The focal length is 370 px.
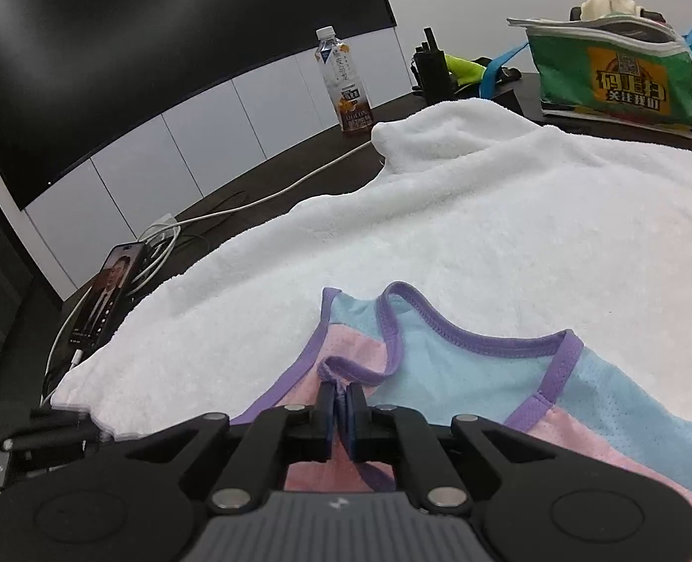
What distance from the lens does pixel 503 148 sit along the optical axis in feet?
1.090

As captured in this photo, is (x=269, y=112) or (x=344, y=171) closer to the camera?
(x=344, y=171)

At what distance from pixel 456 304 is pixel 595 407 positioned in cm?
11.3

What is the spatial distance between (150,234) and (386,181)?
34.2 centimetres

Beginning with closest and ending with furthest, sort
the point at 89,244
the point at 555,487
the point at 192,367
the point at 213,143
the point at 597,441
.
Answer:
1. the point at 555,487
2. the point at 597,441
3. the point at 192,367
4. the point at 89,244
5. the point at 213,143

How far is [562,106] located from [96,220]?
182.7cm

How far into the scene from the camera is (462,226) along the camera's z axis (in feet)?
0.965

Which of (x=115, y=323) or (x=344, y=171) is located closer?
(x=115, y=323)

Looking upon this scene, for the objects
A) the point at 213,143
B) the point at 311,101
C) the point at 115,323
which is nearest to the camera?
the point at 115,323

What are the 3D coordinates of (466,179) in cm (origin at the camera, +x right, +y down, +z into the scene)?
(11.3, -9.7, 32.7)

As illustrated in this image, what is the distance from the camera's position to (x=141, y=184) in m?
1.553

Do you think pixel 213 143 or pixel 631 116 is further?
pixel 213 143

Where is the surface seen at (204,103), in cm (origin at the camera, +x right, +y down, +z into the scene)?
(-70.0, -90.0, 160.5)

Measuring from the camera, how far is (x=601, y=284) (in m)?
0.197

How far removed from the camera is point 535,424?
0.471 ft

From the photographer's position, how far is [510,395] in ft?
0.533

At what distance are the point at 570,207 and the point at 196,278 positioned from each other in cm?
34.5

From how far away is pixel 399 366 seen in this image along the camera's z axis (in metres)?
0.200

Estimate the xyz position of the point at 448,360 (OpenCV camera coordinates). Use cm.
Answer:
(5.7, 4.3, 19.4)

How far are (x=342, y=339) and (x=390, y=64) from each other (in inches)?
97.11

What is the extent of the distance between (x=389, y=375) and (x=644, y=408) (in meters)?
0.135

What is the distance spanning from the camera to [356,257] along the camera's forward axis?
0.306 meters

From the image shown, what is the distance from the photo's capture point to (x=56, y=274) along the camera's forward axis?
4.578ft
